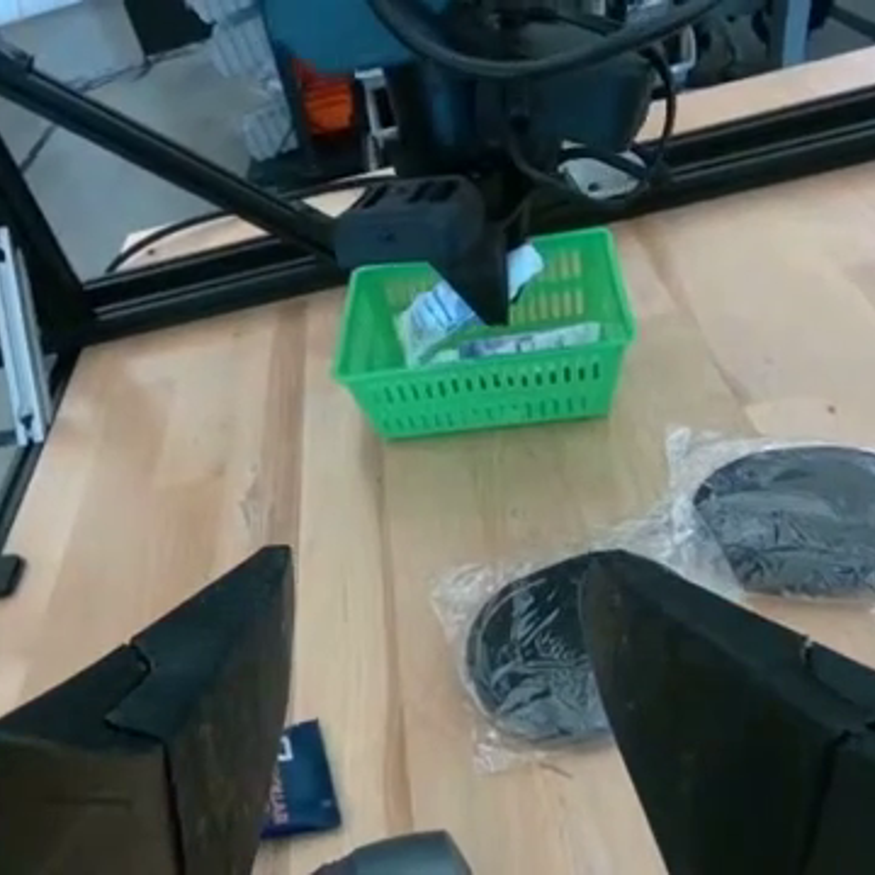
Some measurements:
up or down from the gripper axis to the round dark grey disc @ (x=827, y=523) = down
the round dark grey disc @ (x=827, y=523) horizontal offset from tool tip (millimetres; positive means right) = 183
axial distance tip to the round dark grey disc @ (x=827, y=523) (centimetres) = 19.7
